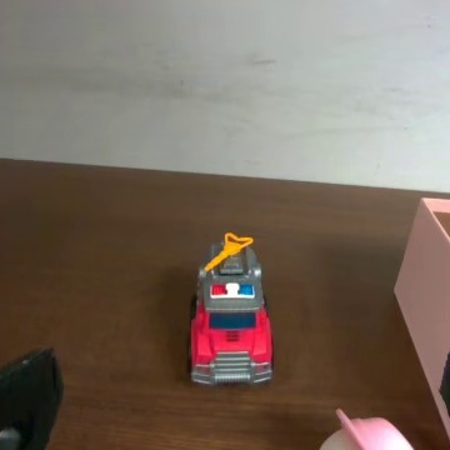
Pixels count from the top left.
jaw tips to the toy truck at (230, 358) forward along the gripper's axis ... 5.5 in
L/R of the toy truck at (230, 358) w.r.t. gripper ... Left
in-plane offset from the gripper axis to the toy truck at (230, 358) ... 0.7 in to the left, then 5.2 in down
